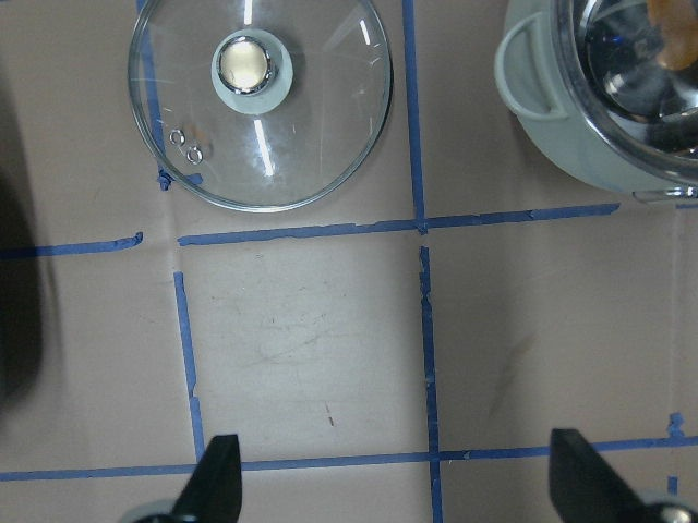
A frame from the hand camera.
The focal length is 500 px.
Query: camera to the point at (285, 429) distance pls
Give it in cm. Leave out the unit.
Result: 51.9
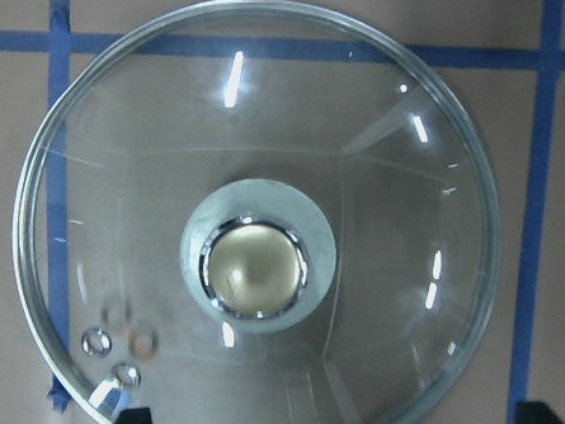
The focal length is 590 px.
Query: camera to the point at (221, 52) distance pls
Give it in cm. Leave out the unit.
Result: 28.1
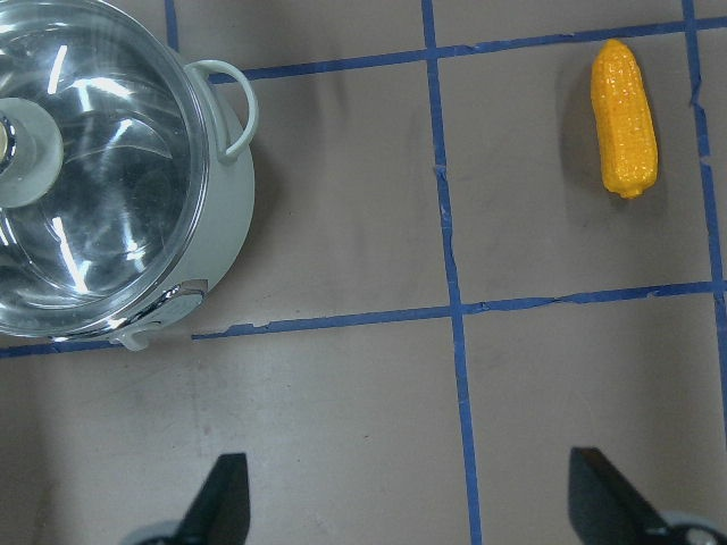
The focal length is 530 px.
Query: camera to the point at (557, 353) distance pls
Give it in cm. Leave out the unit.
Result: 48.0
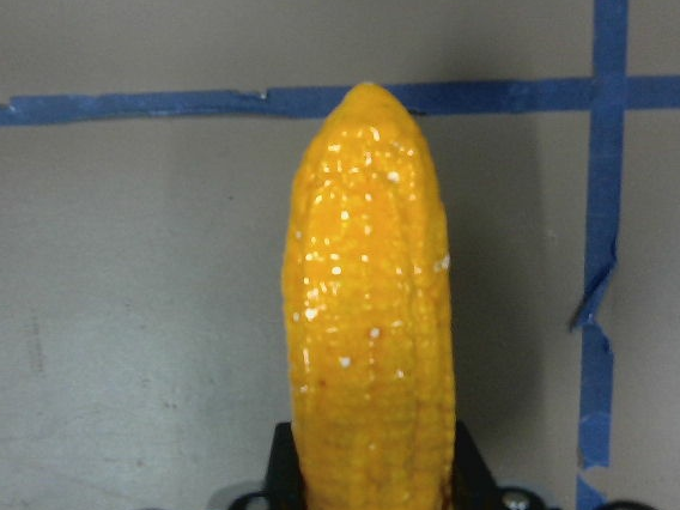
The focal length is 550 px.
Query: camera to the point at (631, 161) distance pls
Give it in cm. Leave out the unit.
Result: 17.1
